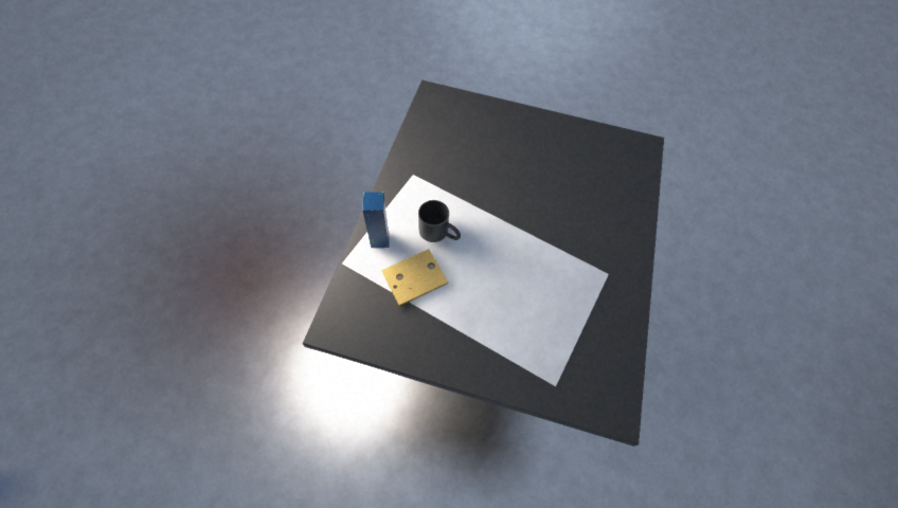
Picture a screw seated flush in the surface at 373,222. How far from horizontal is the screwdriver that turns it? approximately 0°
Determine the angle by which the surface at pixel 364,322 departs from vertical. approximately 90°
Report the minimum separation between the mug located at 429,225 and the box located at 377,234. approximately 7.0 centimeters
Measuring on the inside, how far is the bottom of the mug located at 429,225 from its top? approximately 6.6 centimeters
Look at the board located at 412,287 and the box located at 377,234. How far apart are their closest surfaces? approximately 4.9 centimeters
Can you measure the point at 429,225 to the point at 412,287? approximately 14.2 centimeters
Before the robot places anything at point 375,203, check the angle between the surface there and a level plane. approximately 0°
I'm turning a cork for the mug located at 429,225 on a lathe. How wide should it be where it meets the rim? approximately 6.6 centimeters
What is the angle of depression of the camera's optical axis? approximately 62°
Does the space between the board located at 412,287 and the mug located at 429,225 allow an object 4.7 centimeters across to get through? no
